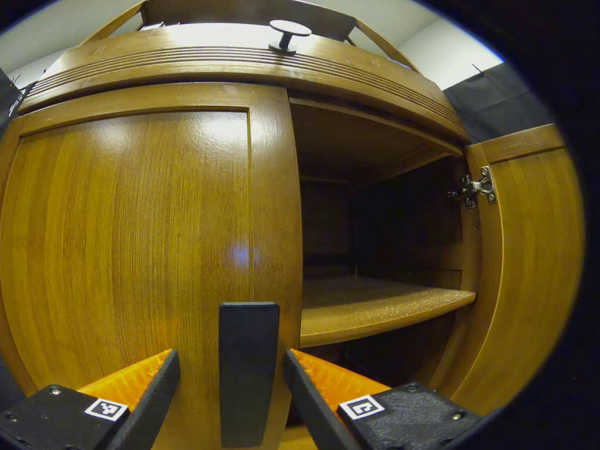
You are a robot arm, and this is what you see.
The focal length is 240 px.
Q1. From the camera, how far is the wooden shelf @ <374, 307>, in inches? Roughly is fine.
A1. 9 inches.

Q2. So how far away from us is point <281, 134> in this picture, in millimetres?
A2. 157 millimetres.

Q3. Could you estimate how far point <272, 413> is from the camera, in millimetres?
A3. 119 millimetres.

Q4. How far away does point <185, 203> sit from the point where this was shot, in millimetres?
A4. 128 millimetres.

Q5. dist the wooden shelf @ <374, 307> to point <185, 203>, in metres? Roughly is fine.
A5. 0.22 metres.

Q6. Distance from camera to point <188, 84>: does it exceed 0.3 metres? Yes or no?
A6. No.

